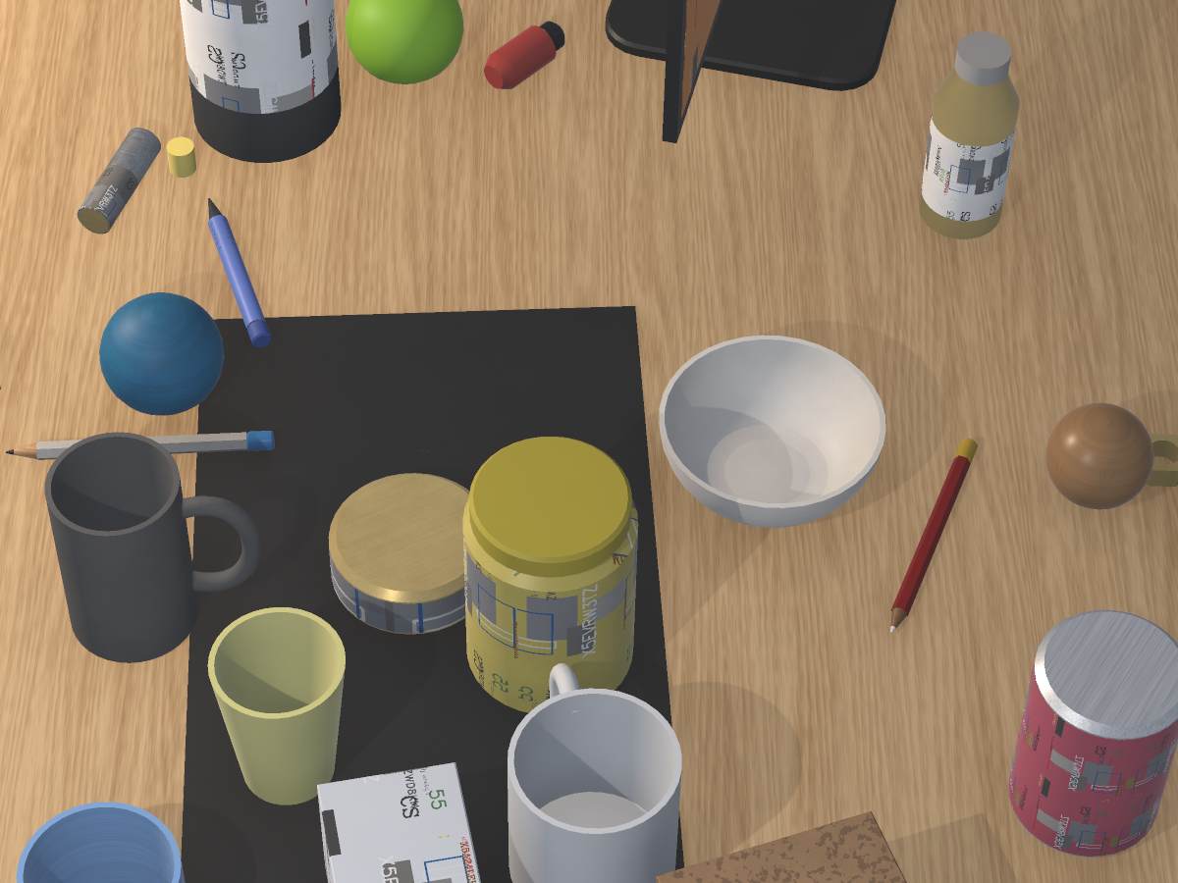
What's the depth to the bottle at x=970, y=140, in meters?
Approximately 1.67 m.
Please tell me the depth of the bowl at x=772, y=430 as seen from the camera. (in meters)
Approximately 1.63 m.
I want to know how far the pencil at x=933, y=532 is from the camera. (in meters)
Approximately 1.58 m.
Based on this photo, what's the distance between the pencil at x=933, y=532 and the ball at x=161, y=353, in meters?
Approximately 0.42 m.
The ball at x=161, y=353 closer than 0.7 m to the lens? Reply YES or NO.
NO.
